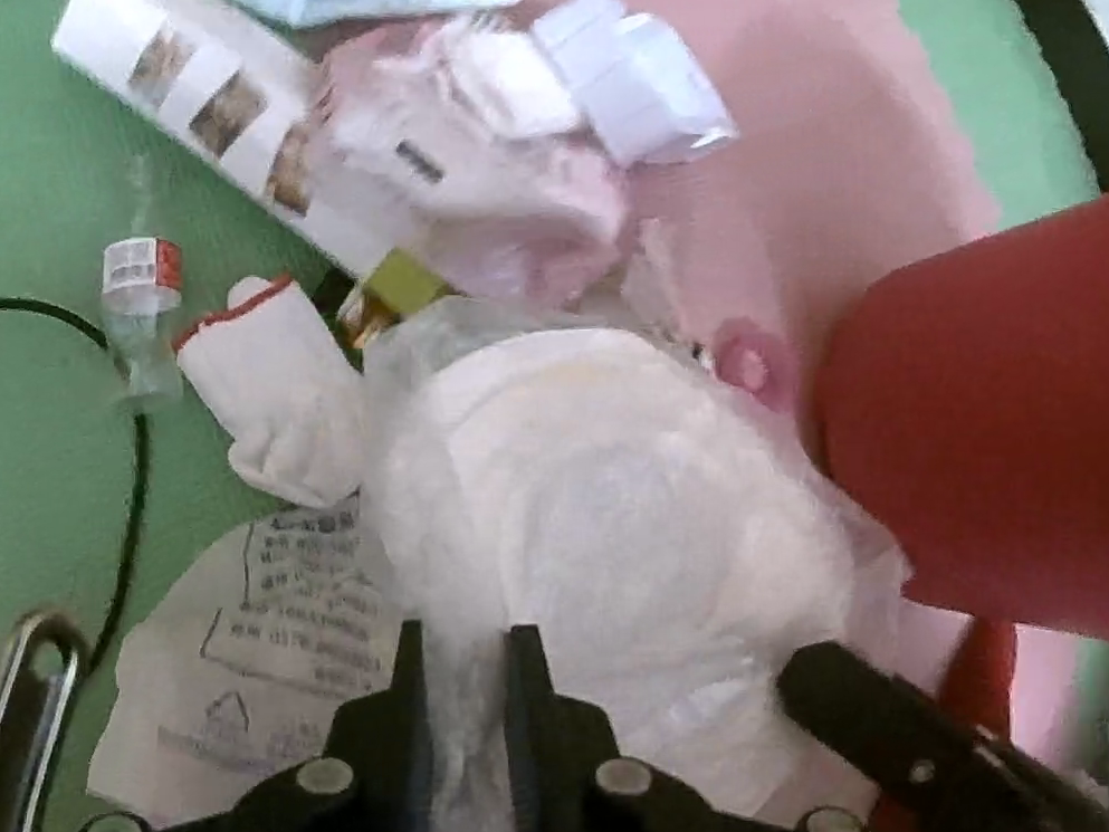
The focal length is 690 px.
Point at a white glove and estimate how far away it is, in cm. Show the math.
Pixel: (263, 363)
Edge pixels: (222, 311), (345, 495)
Span in the image = √((345 − 222)² + (495 − 311)²) = 221 px
True span ≈ 8.1 cm
Depth = focal length × true span ÷ span in the image = 690 × 8.1 ÷ 221 = 25.3 cm
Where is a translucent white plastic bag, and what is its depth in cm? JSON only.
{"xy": [566, 478], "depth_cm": 15.1}
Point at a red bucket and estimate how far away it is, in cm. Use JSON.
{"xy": [1001, 383], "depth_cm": 21.5}
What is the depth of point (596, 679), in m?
0.141
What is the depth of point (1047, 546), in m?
0.207
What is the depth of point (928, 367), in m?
0.256
